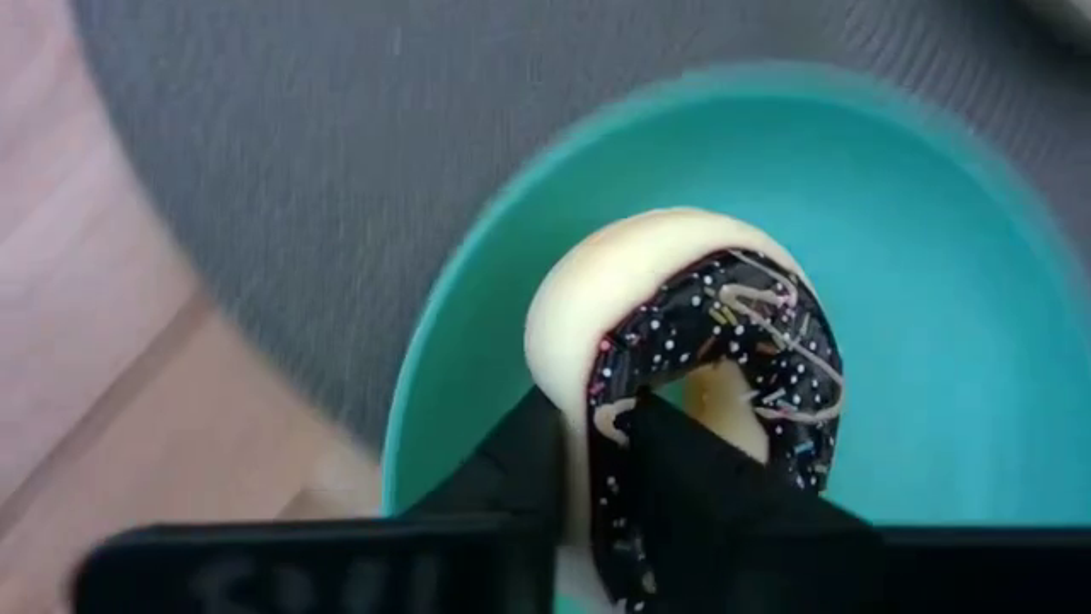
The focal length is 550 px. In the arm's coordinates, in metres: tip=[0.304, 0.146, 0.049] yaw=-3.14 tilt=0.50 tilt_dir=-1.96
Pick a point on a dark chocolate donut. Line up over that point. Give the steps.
Dark chocolate donut: pixel (716, 341)
Going straight down, the gripper lands at: (564, 403)
Offset right in the picture ≈ 0.017 m
Offset up in the picture ≈ 0.013 m
Picture right, in the arm's axes = (cos(yaw), sin(yaw)) = (cos(-3.14), sin(-3.14)) = (-1.000, -0.002)
Picture up, in the arm's axes = (-sin(yaw), cos(yaw)) = (0.002, -1.000)
Move = offset right × picture right + offset up × picture up = 0.017 × (-1.000, -0.002) + 0.013 × (0.002, -1.000) = (-0.017, -0.013) m
New position = tip + move = (0.304, 0.146) + (-0.017, -0.013) = (0.287, 0.133) m
Length of the move = √((-0.017)² + (-0.013)²) = 0.021 m
Lined up to begin with (within 0.02 m)? 0.021 ≥ 0.02, so no
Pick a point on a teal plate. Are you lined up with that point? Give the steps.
Teal plate: pixel (955, 256)
Going straight down, the gripper lands at: (564, 403)
Offset right in the picture ≈ 0.111 m
Offset up in the picture ≈ 0.041 m
Picture right, in the arm's axes = (cos(yaw), sin(yaw)) = (cos(-3.14), sin(-3.14)) = (-1.000, -0.002)
Picture up, in the arm's axes = (-sin(yaw), cos(yaw)) = (0.002, -1.000)
Move = offset right × picture right + offset up × picture up = 0.111 × (-1.000, -0.002) + 0.041 × (0.002, -1.000) = (-0.111, -0.041) m
New position = tip + move = (0.304, 0.146) + (-0.111, -0.041) = (0.193, 0.105) m
Length of the move = √((-0.111)² + (-0.041)²) = 0.118 m
Lined up (within 0.02 m)? 0.118 ≥ 0.02, so no
